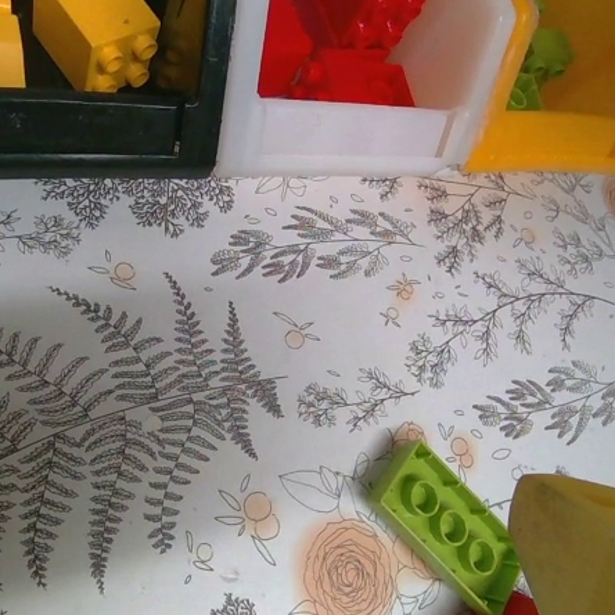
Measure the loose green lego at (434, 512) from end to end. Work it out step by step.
Physical span: about 6.6 cm
Opposite edges: (387, 464), (511, 592)
Span in pixels = sqrt((511 - 387)^2 + (592 - 464)^2) = 178 px
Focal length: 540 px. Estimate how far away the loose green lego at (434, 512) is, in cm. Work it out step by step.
Depth = focal length * physical span / span in pixels = 540 * 6.6 / 178 = 20.0 cm
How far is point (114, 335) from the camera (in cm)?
19.7
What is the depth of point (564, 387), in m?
0.27
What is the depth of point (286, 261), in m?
0.23
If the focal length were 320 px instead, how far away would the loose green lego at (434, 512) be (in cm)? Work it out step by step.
Depth = focal length * physical span / span in pixels = 320 * 6.6 / 178 = 11.9 cm
